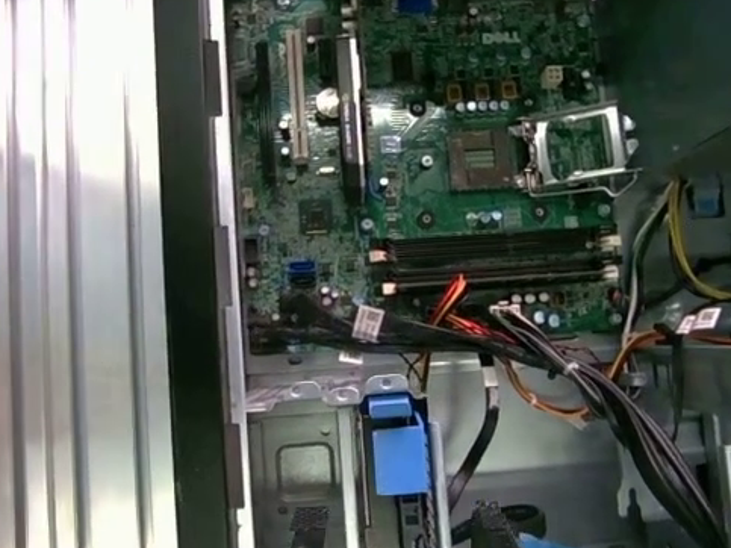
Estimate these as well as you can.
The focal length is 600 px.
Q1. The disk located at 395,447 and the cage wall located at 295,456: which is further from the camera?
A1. cage wall

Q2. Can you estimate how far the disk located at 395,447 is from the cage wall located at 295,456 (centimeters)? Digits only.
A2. 16.5

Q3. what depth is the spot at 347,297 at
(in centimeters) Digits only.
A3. 38.5

